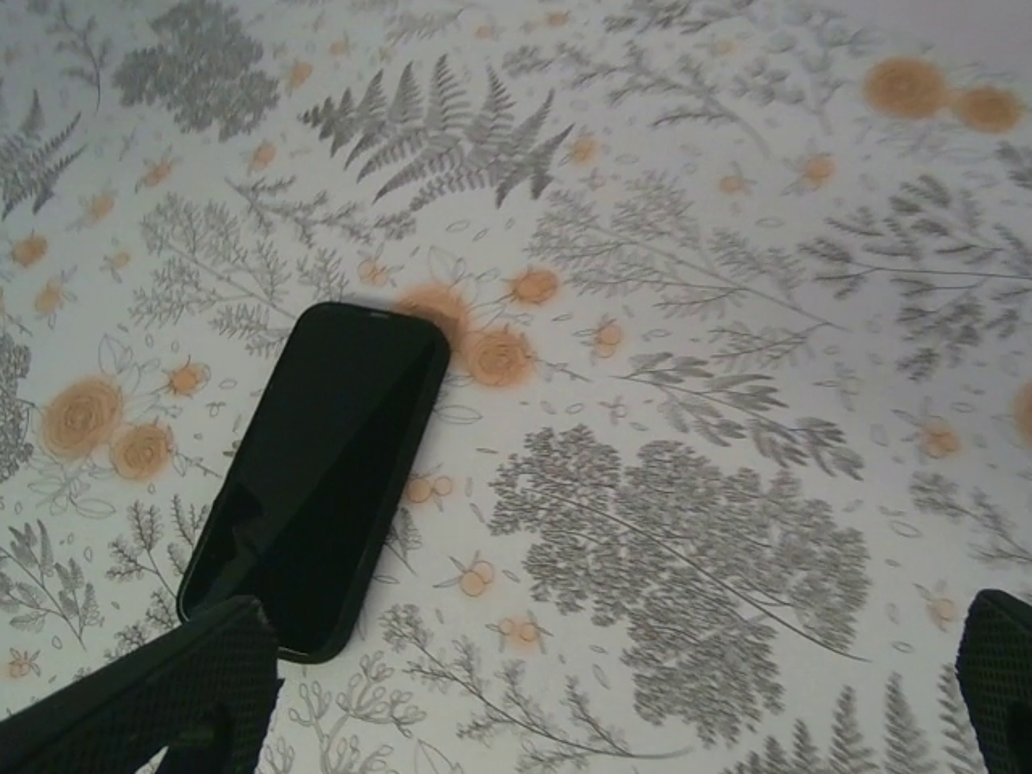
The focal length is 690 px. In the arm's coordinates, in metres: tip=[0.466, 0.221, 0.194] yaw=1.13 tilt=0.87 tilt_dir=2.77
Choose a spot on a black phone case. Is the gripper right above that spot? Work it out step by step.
Black phone case: at (423, 329)
Spot straight below the gripper: (669, 679)
Error right in the picture ≈ -0.107 m
Error up in the picture ≈ 0.146 m
Picture right, in the arm's axes = (cos(yaw), sin(yaw)) = (cos(1.13), sin(1.13)) = (0.427, 0.904)
Picture up, in the arm's axes = (-sin(yaw), cos(yaw)) = (-0.904, 0.427)
Move = error right × picture right + error up × picture up = -0.107 × (0.427, 0.904) + 0.146 × (-0.904, 0.427) = (-0.178, -0.034) m
Goal = tip + move = (0.466, 0.221) + (-0.178, -0.034) = (0.288, 0.187) m
Distance to move = √((-0.178)² + (-0.034)²) = 0.181 m
Lined up (within 0.02 m)? 0.181 ≥ 0.02, so no
